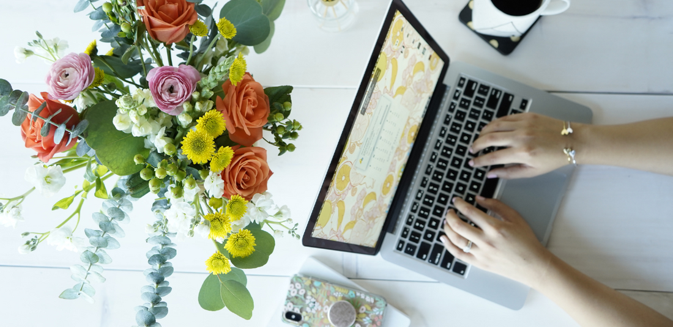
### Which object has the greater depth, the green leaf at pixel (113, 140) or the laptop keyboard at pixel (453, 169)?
The laptop keyboard is the more distant one.

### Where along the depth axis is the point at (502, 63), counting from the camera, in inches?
Around 26.9 in.

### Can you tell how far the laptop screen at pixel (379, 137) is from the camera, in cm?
I'd say 55.4 cm.

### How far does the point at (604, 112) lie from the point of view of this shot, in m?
0.680 m from the camera.

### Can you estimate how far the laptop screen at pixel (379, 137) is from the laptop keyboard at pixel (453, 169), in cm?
Somewhere around 17.3 cm.

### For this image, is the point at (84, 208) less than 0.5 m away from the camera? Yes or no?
No

